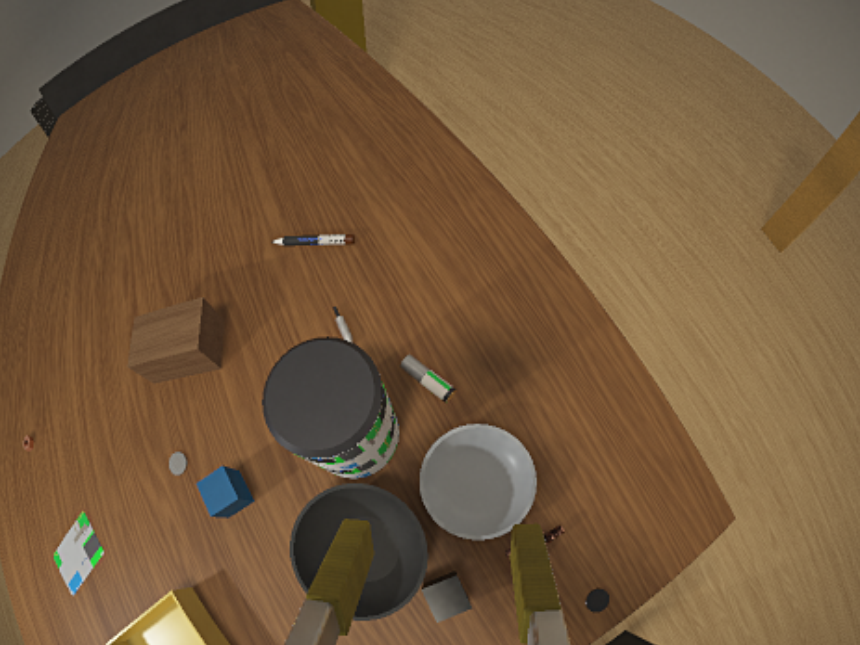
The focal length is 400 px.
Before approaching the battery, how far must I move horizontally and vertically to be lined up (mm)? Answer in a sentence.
I'd say 26 mm to the left and 2 mm up.
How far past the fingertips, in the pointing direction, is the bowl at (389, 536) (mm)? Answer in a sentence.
The bowl at (389, 536) is 143 mm ahead.
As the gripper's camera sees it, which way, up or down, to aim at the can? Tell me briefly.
Up from the camera's view.
